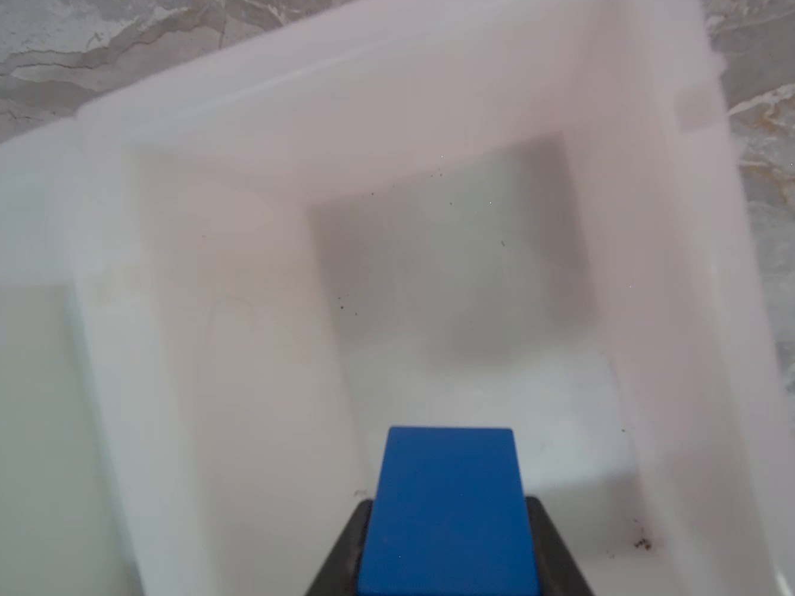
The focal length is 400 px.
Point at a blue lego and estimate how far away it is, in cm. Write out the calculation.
Position in the image: (446, 580)
Edges: (365, 543), (532, 543)
Apparent span = 532 − 365 = 167 px
Actual span ≈ 3.1 cm
Distance = focal length × actual span ÷ apparent span = 400 × 3.1 ÷ 167 = 7.4 cm
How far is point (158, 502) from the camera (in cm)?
8.4
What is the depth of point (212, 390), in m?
0.089
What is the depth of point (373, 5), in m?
0.073
